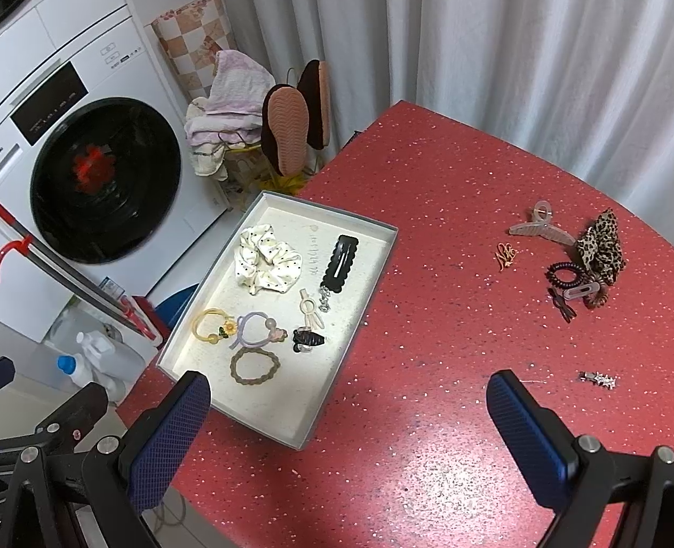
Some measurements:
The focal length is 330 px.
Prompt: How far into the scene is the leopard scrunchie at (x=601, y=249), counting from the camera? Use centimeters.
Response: Roughly 37 centimeters.

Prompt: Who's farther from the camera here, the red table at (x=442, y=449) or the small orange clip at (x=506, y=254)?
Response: The small orange clip.

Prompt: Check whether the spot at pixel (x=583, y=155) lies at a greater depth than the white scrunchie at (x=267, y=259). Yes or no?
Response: Yes.

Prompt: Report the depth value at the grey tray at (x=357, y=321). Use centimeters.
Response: Roughly 40 centimeters.

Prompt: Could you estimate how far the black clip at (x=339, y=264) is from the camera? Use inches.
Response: Roughly 17 inches.

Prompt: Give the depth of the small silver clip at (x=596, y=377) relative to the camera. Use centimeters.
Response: Roughly 31 centimeters.

